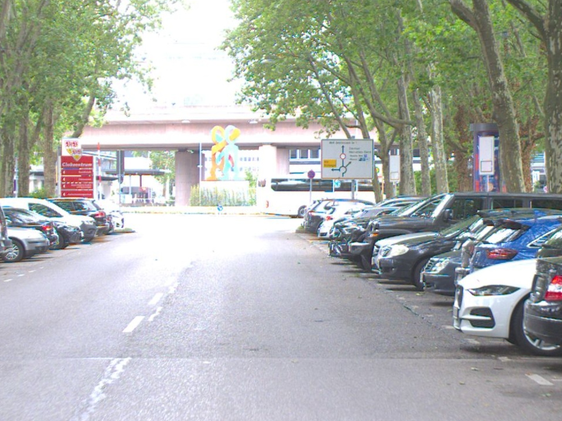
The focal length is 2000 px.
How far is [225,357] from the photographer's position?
64.5 feet

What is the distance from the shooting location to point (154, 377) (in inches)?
687

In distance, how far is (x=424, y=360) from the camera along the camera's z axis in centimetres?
1967

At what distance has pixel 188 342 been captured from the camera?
858 inches

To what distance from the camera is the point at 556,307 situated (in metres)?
18.0

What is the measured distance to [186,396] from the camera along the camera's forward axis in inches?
618

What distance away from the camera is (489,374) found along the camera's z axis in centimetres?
1799

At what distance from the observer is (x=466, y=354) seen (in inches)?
792
